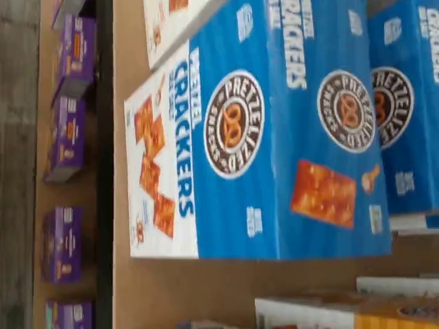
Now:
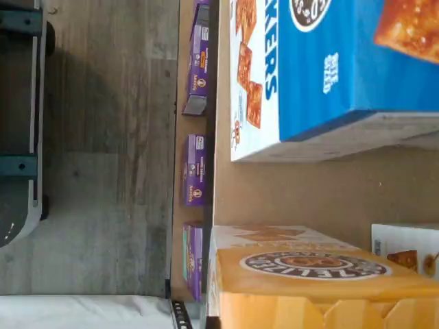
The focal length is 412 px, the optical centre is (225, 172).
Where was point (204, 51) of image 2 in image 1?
[72, 123]
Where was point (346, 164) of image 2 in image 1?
hidden
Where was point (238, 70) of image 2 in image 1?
[141, 176]
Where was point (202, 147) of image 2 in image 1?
[70, 219]
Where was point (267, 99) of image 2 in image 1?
[182, 216]
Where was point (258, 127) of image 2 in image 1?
[170, 237]
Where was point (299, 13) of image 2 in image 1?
[215, 160]
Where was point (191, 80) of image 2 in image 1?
[57, 152]
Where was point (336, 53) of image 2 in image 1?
[258, 209]
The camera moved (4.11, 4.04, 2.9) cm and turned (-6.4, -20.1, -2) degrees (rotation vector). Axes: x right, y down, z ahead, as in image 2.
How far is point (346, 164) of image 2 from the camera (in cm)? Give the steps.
In image 1: hidden, so can't triangulate
Depth ≈ 35.8 cm
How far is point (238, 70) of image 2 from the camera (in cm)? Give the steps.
In image 1: (141, 176)
Lens distortion: small
With the camera's turn undone = (141, 176) rotated by (6.4, 20.1, 2) degrees = (288, 129)
Disparity in y = 129 − 70 = 59 px
Pixels from centre = 129 − 172 = -43 px
Depth = (focal length × move down − pixels from centre × move ahead) / disparity = (412 × 4.04 − (-43) × 2.9) / 59 = (1664.48 − (-124.7)) / 59 = 1789.18 / 59 = 30.3 cm
